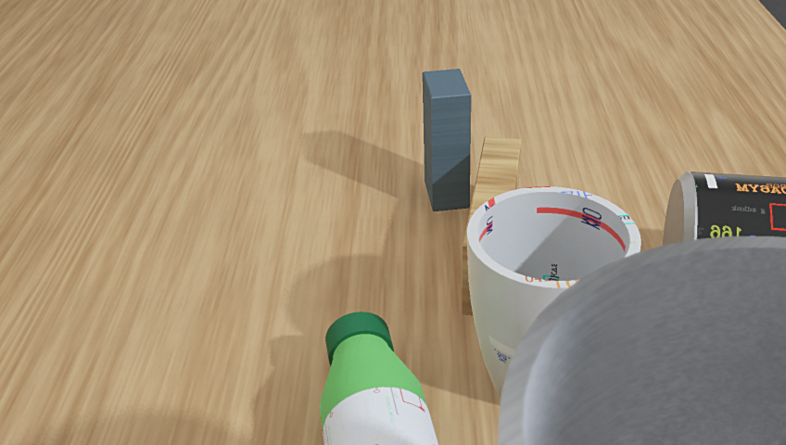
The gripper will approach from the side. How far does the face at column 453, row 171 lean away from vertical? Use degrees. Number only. 0
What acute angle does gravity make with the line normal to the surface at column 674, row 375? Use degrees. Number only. 90
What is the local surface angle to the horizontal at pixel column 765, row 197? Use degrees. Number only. 11
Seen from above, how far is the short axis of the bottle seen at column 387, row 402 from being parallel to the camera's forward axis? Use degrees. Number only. 80
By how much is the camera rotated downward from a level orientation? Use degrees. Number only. 35
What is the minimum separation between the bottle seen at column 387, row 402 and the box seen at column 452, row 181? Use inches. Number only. 5.2
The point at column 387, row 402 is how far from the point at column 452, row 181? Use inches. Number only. 7.8
